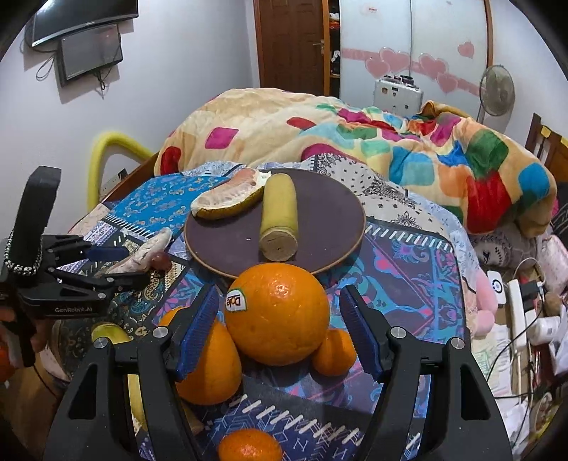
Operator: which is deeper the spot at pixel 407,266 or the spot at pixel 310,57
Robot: The spot at pixel 310,57
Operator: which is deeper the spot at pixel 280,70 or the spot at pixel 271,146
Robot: The spot at pixel 280,70
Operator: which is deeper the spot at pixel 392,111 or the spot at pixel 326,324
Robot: The spot at pixel 392,111
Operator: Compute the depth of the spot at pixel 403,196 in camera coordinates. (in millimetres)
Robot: Around 289 mm
